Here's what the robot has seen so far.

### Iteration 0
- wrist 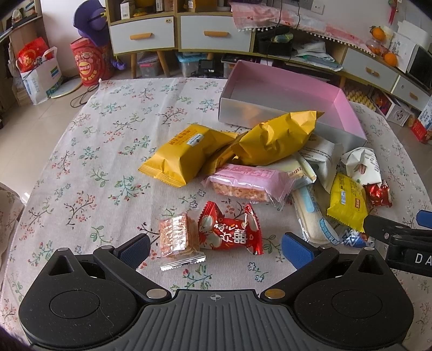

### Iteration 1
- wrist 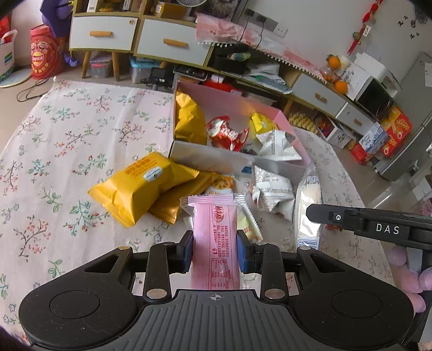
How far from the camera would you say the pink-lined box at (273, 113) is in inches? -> Roughly 17.1 inches
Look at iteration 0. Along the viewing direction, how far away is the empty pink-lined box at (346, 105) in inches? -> Roughly 13.0 inches
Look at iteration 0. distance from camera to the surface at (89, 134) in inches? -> Roughly 11.6 inches
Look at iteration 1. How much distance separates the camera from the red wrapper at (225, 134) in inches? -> Roughly 10.9 inches
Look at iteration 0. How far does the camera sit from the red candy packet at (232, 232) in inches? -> Roughly 7.1 inches
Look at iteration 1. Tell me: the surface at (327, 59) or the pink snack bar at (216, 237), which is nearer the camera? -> The pink snack bar at (216, 237)
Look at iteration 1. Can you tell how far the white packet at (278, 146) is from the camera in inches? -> Roughly 12.7 inches
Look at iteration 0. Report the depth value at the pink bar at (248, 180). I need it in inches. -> Roughly 7.8 inches
